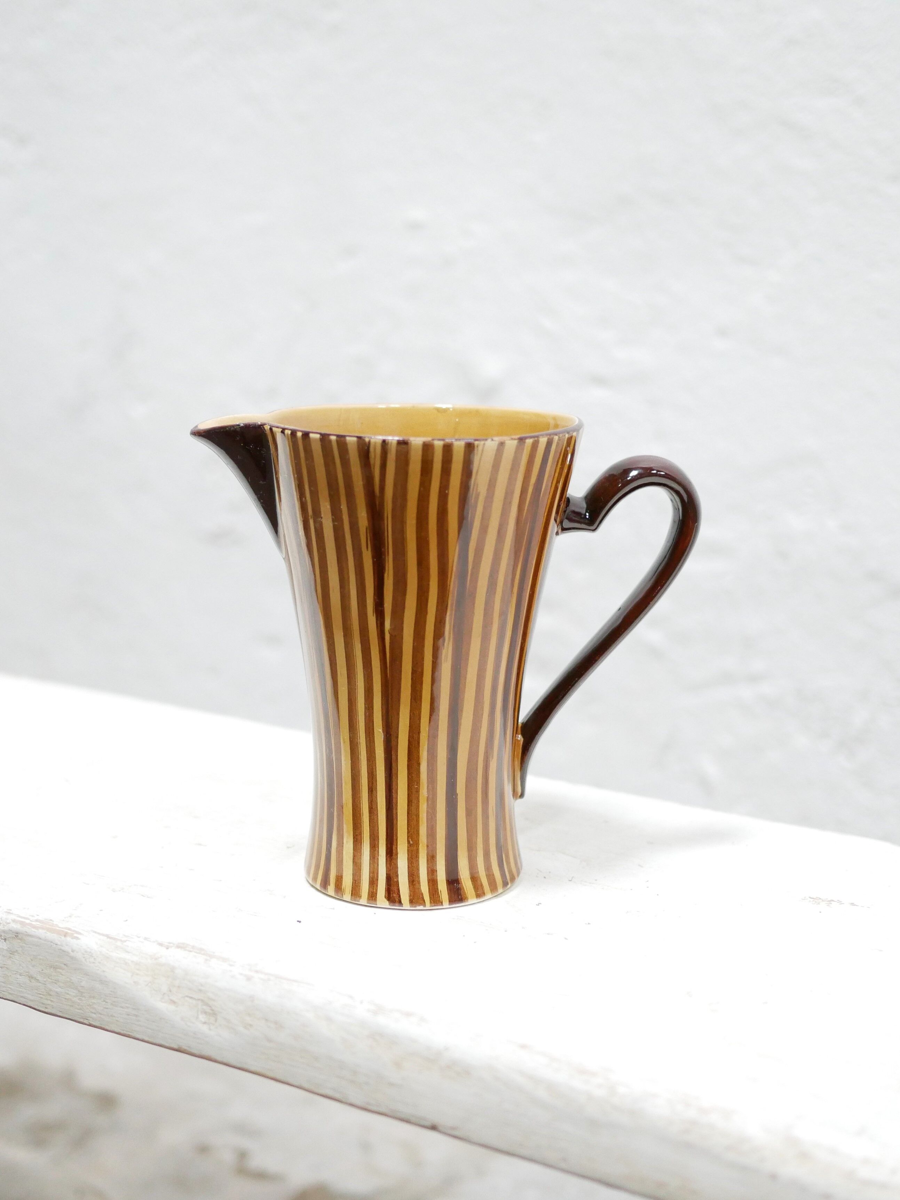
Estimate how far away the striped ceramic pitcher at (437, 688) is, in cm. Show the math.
Edges: (242, 482), (691, 482)
Physical span ≈ 18.5 cm
Apparent span = 691 - 242 = 449 px
Focal length ≈ 1850 px
Depth = focal length · physical span / apparent span = 1850 · 18.5 / 449 = 76.2 cm
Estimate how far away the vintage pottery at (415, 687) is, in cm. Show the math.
Edges: (240, 479), (691, 482)
Physical span ≈ 18.6 cm
Apparent span = √((691 - 240)² + (482 - 479)²) = 451 px
Depth = focal length · physical span / apparent span = 1850 · 18.6 / 451 = 76.3 cm
